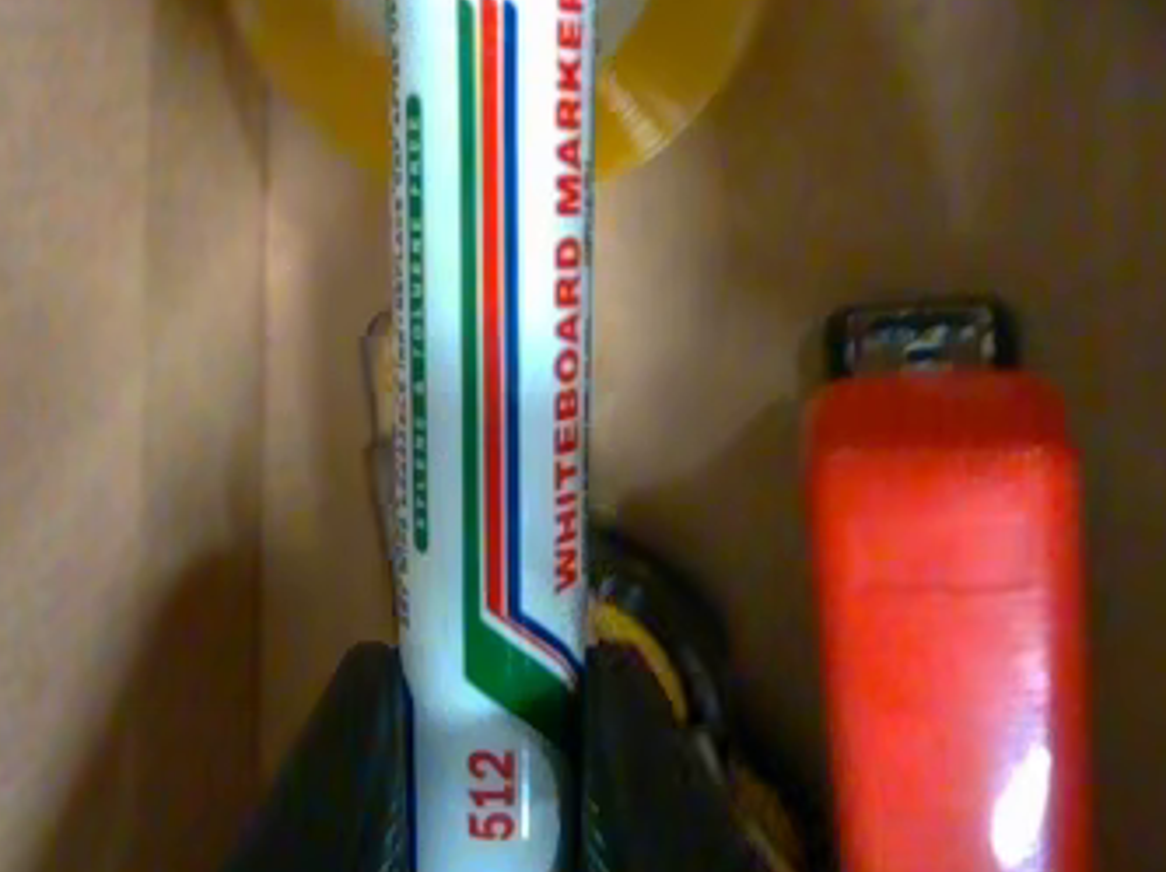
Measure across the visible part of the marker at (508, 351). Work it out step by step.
Actual size ~ 1.4 cm
Opposite edges: (397, 351), (590, 351)
Apparent size = 590 - 397 = 193 px
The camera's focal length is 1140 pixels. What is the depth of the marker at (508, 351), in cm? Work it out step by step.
Depth = focal length * actual size / apparent size = 1140 * 1.4 / 193 = 8.3 cm
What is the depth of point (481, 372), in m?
0.079
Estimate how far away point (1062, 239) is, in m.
0.115
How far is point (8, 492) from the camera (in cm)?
10.4
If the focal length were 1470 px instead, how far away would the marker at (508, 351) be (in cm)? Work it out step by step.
Depth = focal length * actual size / apparent size = 1470 * 1.4 / 193 = 10.7 cm
